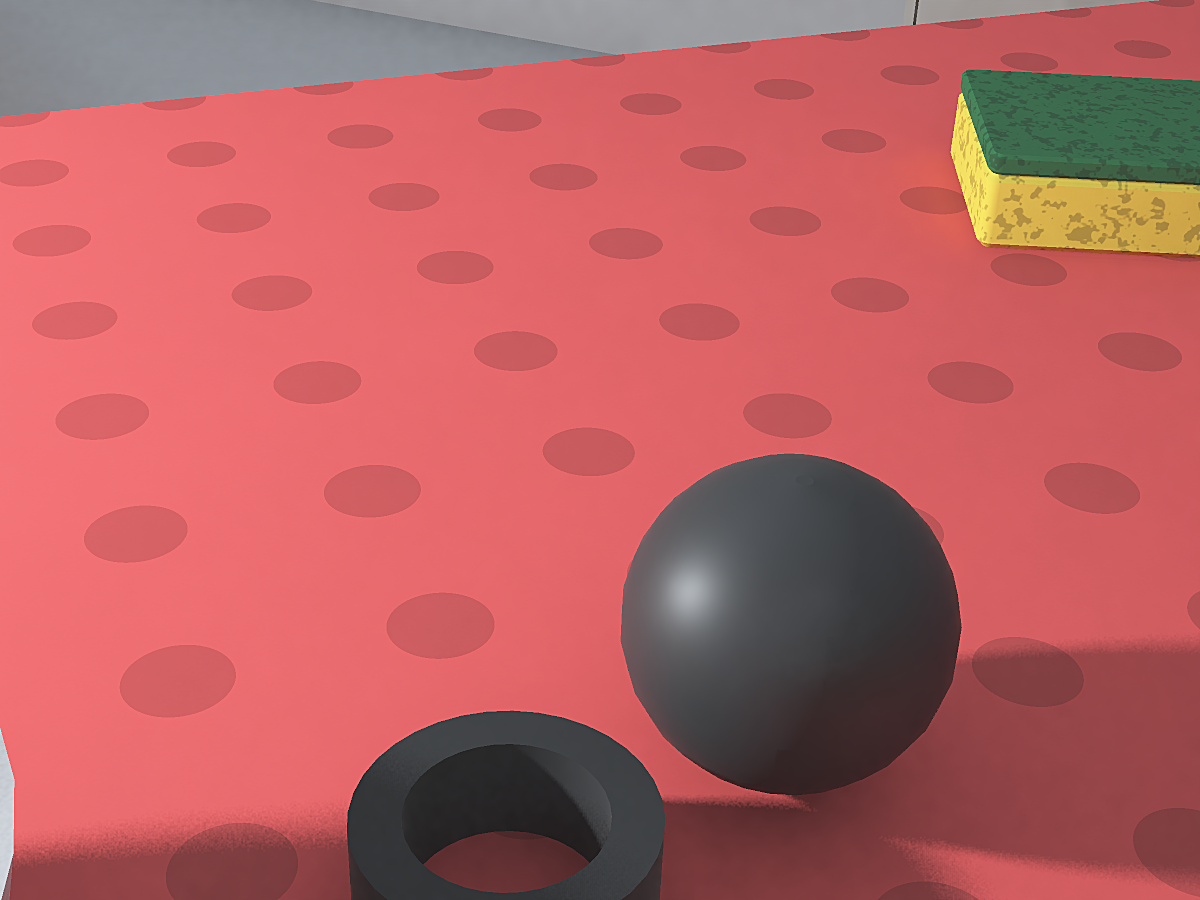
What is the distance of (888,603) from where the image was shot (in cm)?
26.3

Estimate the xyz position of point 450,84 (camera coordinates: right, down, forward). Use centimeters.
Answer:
(-5.1, -12.6, 58.8)

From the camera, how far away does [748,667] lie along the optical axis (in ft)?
0.857

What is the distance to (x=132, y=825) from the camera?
283mm

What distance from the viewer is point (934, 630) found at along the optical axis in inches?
10.58

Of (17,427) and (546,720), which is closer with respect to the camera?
(546,720)

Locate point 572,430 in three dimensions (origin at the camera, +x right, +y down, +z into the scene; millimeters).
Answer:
(-6, -4, 394)

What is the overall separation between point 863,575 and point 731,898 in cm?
5.7

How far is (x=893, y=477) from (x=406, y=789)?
0.158 metres

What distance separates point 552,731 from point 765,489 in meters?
0.052

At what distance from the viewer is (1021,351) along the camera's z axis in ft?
1.424

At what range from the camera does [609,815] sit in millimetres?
264

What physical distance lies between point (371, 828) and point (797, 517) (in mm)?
80

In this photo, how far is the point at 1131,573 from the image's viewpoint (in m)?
0.353

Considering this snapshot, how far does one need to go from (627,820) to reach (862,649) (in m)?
0.044

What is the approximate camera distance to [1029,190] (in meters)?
0.475

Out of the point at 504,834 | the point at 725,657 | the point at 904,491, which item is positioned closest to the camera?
the point at 725,657

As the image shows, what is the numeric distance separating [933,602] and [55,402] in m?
0.223

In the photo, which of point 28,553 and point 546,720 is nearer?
point 546,720

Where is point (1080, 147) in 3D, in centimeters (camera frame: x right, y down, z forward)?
(13.4, -8.4, 47.8)

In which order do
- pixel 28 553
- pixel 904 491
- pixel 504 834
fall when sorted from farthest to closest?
1. pixel 904 491
2. pixel 28 553
3. pixel 504 834

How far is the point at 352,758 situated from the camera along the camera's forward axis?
298mm

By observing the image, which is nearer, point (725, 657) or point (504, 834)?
point (725, 657)
